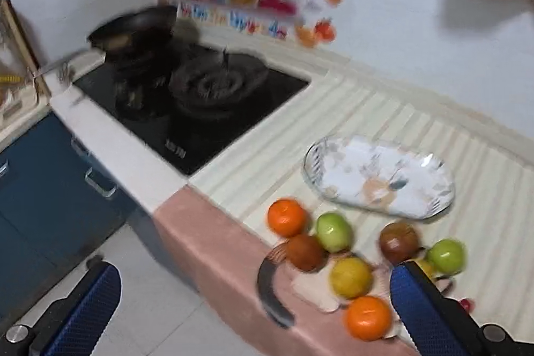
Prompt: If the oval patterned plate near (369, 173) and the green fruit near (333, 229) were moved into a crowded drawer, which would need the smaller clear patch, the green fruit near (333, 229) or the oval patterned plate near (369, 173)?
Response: The green fruit.

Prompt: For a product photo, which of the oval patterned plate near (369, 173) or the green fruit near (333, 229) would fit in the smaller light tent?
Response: The green fruit.

